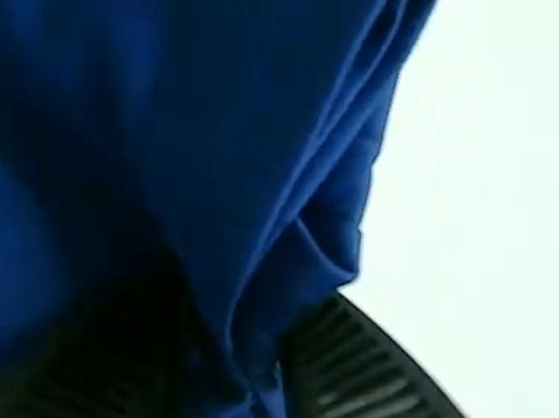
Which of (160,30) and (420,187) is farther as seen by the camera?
(420,187)

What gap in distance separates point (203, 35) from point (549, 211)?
239 mm

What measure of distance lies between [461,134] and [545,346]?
103 mm

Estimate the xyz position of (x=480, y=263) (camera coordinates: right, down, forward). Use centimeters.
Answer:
(8.4, 2.3, 28.1)

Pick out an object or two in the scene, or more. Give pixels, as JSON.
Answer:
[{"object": "blue shirt", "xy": [74, 93]}]

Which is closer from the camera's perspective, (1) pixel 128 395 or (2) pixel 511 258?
(1) pixel 128 395

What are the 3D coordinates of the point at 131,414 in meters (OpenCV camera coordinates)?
(-0.020, 0.028, 0.090)

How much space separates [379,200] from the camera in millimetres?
256

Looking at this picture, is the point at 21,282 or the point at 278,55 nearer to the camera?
the point at 278,55

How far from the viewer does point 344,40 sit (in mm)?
90

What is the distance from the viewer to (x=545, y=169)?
29.7 centimetres

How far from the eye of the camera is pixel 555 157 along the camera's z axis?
0.985 ft

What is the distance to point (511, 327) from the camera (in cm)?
29.0

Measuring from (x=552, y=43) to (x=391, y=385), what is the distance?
0.249 m

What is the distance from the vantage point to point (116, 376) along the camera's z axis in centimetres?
9.7

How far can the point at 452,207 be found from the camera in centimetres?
27.3

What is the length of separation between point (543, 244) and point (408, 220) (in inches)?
2.94

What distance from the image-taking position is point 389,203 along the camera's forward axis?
25.9cm
